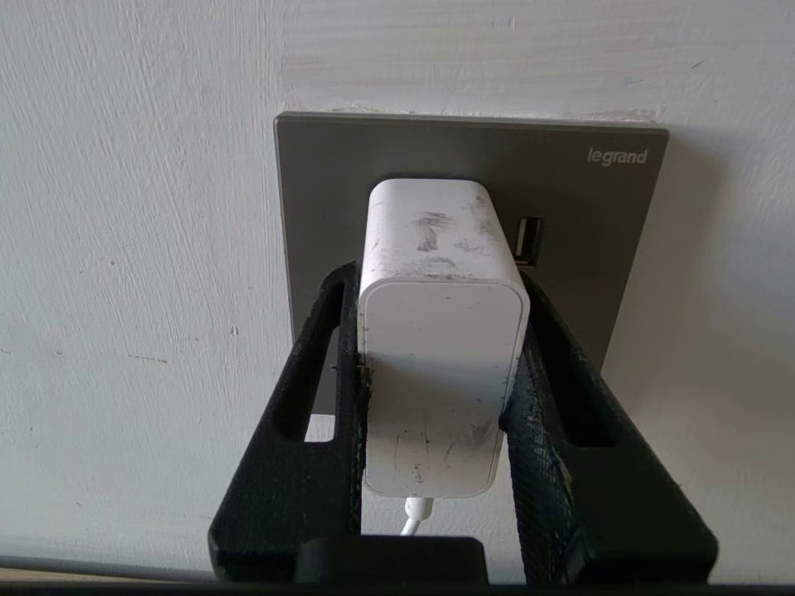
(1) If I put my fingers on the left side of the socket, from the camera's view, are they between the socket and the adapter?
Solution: yes
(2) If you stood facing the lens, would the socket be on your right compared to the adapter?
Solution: no
